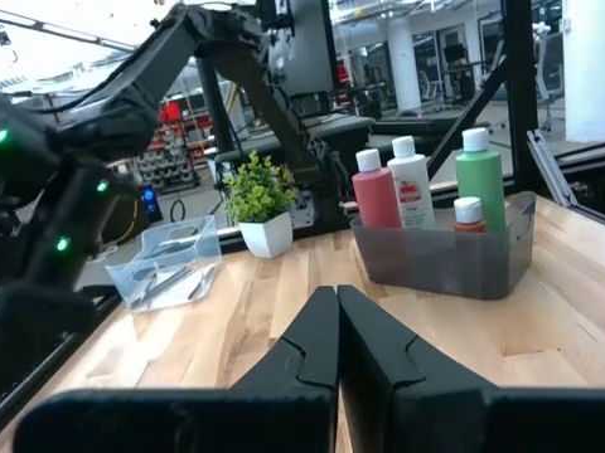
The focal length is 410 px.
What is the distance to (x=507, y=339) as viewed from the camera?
1.233 ft

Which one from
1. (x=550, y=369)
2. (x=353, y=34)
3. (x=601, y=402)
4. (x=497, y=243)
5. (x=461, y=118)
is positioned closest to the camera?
(x=601, y=402)

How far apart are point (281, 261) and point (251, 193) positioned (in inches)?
4.92

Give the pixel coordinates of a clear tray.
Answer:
[164, 257]

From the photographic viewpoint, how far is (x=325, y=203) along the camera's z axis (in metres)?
0.763

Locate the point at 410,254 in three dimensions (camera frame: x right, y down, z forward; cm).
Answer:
(12.6, 3.3, 47.9)

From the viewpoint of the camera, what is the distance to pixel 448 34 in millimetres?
4051

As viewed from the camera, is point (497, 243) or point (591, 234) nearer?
point (497, 243)

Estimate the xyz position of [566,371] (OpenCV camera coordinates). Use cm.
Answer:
(21.1, 11.6, 32.3)

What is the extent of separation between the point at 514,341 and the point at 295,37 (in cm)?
100.1

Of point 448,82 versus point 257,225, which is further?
point 448,82

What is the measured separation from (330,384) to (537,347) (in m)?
0.366

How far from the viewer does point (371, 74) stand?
412.8 centimetres

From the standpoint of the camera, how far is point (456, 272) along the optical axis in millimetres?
449

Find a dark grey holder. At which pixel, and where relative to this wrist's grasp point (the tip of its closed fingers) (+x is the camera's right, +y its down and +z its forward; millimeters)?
[445, 257], offset (148, 14, 340)

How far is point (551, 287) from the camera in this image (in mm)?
437

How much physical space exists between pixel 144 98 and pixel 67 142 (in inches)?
3.62

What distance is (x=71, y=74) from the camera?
4.338 metres

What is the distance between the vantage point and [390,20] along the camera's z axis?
4.023 meters
